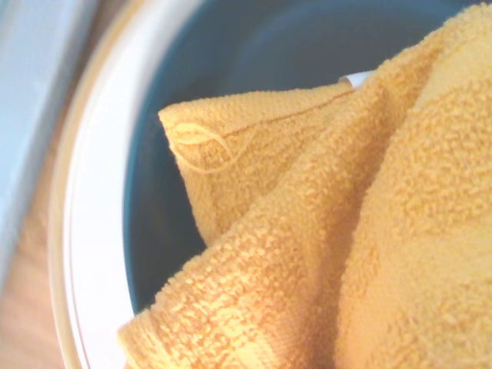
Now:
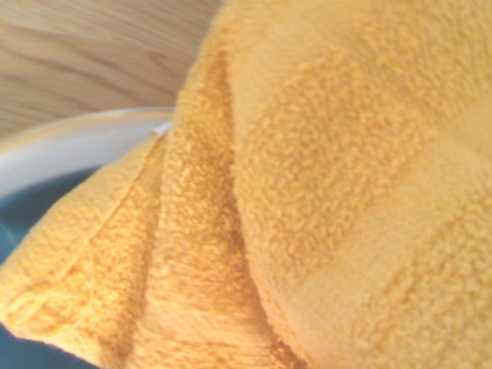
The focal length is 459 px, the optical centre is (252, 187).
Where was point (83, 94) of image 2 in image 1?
out of view
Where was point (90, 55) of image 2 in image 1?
out of view
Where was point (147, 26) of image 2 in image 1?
out of view
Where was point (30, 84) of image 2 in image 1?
out of view
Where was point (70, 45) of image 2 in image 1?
out of view
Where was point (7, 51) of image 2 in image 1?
out of view
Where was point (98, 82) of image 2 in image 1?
out of view
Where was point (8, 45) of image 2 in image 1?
out of view
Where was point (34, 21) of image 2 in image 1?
out of view
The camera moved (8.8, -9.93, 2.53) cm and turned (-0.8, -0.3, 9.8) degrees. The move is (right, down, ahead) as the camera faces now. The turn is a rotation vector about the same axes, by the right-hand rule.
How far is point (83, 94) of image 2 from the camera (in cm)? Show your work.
In image 1: out of view, so can't triangulate
Depth by eye ≈ 18.0 cm
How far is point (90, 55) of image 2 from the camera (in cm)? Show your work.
In image 1: out of view, so can't triangulate
Depth by eye ≈ 17.9 cm
